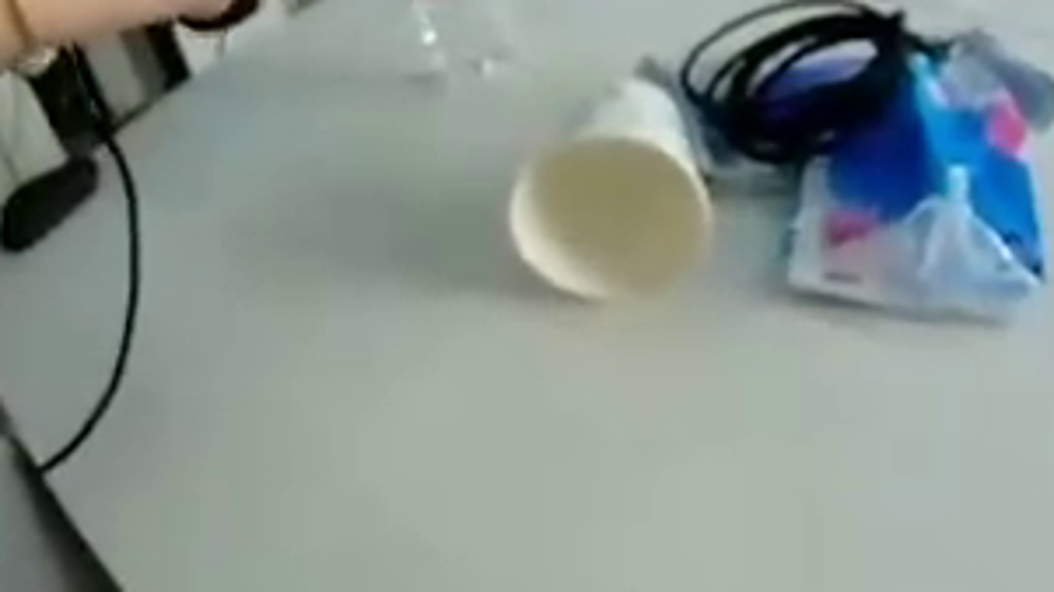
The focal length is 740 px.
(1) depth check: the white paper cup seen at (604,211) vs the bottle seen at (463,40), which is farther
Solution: Farther: the bottle
